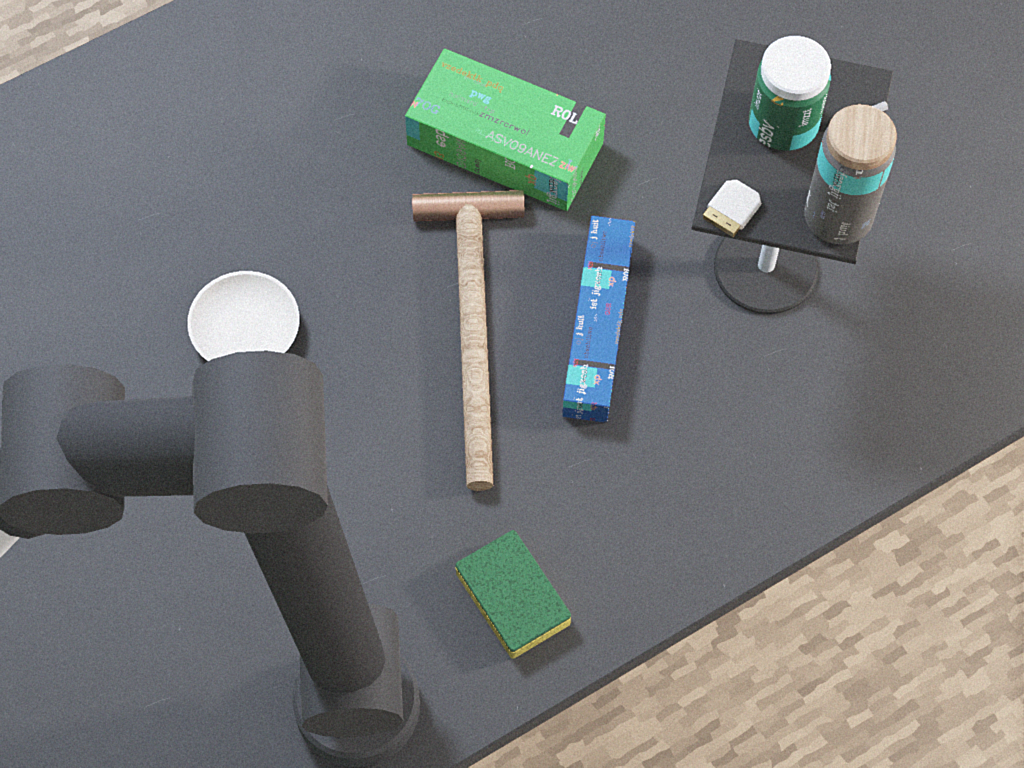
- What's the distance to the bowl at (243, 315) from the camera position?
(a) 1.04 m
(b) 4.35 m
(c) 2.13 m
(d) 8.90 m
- (c)
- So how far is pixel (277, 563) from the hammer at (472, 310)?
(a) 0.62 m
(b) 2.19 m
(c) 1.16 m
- (a)
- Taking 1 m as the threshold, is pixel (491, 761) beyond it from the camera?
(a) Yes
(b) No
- (a)
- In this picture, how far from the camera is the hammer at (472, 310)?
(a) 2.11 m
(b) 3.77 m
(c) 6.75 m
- (a)
